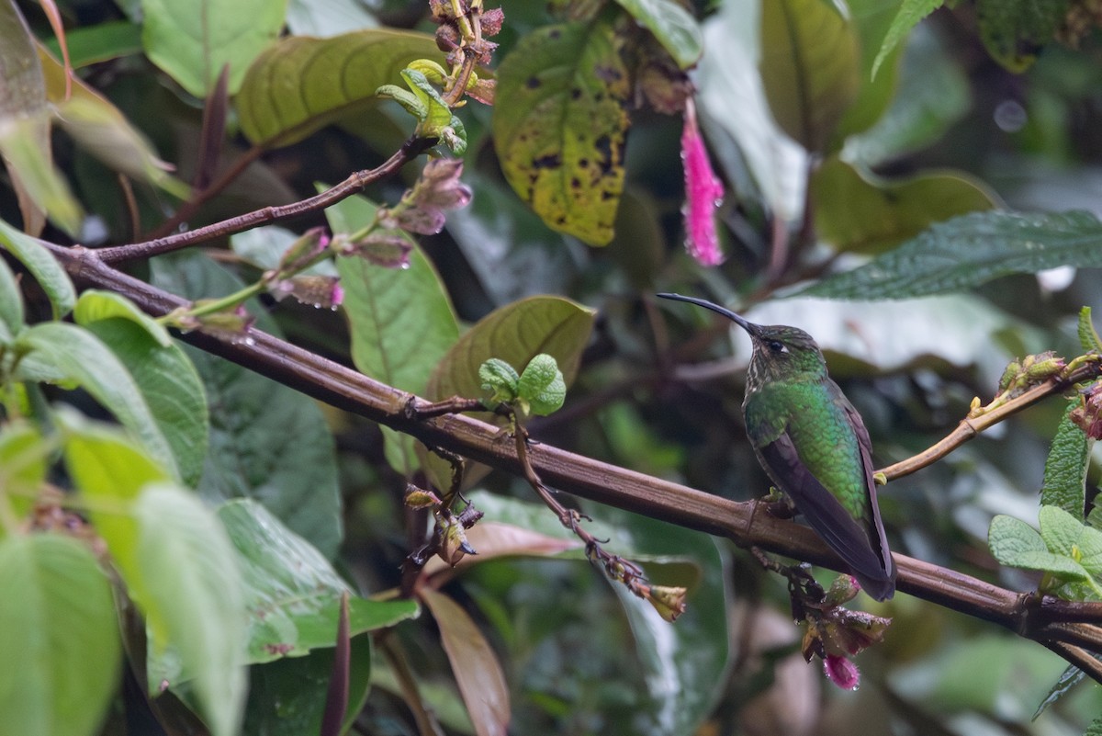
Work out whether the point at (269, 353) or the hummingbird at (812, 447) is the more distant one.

The hummingbird at (812, 447)

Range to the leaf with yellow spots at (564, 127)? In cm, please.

Around 43.3 cm

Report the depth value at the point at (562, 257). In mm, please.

Around 545 mm

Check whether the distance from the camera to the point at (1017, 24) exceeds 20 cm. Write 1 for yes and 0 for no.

1

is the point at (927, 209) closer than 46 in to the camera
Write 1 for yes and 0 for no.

1

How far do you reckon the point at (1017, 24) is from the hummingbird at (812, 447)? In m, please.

Around 0.143 m

